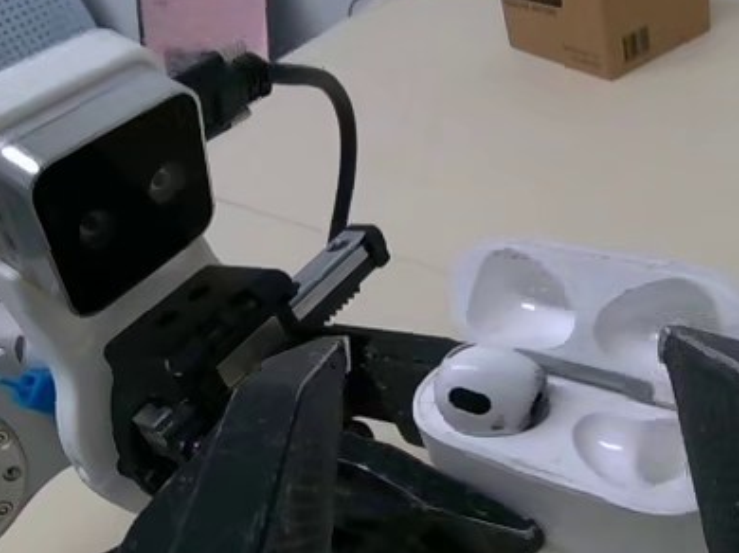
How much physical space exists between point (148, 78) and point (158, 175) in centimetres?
2.0

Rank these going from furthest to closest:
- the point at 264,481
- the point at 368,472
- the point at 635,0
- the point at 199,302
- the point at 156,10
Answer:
the point at 156,10, the point at 635,0, the point at 199,302, the point at 368,472, the point at 264,481

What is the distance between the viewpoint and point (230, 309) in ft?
0.596

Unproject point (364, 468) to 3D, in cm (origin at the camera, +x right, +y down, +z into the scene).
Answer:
(-0.1, 3.5, 13.4)

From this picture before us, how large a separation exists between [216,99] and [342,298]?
0.191ft

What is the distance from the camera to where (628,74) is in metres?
0.536

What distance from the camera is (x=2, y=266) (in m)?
0.162

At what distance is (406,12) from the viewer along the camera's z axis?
79.4cm

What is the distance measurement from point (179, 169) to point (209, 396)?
5.1cm

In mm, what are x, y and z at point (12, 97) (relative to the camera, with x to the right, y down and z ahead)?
(-67, -34, 147)

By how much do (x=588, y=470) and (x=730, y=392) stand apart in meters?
0.035

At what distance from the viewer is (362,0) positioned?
0.895 m

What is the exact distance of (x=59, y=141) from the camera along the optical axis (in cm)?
14.3

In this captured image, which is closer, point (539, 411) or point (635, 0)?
point (539, 411)

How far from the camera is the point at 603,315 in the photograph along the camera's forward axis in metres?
0.124

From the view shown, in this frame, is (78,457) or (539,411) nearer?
(539,411)

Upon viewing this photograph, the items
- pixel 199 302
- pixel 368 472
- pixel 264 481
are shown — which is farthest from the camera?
pixel 199 302

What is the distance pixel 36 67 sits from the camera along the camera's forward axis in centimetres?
15.4

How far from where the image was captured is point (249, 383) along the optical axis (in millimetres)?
83

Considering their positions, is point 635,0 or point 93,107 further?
point 635,0

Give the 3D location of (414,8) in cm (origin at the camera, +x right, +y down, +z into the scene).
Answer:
(4.8, -28.5, 79.1)

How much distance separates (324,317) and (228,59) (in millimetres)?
68

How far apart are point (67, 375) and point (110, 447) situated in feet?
0.077
